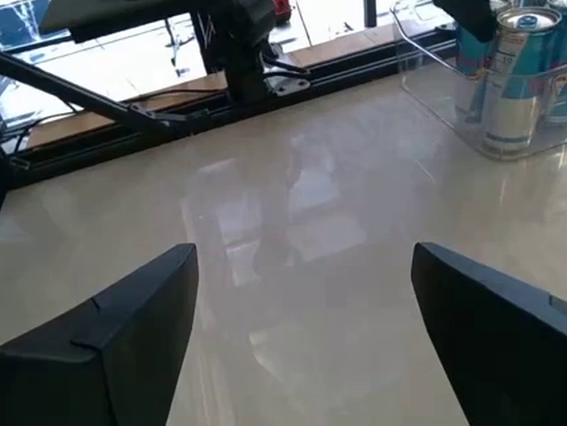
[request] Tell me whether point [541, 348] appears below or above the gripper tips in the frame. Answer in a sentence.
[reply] Point [541, 348] appears below the gripper tips in the frame.
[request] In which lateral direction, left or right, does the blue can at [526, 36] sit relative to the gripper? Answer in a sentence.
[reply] The lateral correction needed for the blue can at [526, 36] is to the right.
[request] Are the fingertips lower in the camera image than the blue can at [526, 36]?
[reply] Yes.
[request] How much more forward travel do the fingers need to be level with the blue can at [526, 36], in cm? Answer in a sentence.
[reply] The approach-axis offset between the TCP and the blue can at [526, 36] is 31.1 centimeters.
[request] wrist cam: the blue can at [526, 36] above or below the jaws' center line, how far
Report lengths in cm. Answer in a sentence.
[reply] The up/down offset of the blue can at [526, 36] from the tool axis, in the end effector's frame, is 4.7 centimeters up.
